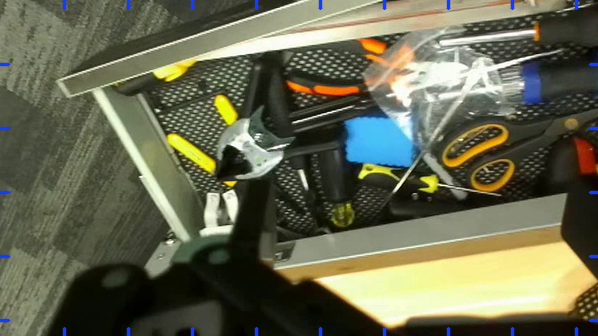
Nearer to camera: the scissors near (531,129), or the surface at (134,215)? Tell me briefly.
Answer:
The scissors near (531,129) is closer to the camera.
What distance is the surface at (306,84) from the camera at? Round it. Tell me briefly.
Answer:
About 0.51 metres from the camera.
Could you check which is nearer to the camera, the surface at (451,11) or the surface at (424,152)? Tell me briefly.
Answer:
The surface at (451,11) is the nearer one.
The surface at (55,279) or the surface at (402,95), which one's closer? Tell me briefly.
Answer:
Pretty sure it's the surface at (402,95).
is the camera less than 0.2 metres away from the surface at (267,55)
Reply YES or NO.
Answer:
NO
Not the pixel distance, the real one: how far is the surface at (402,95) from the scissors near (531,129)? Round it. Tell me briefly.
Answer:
Best guess: 0.13 metres.
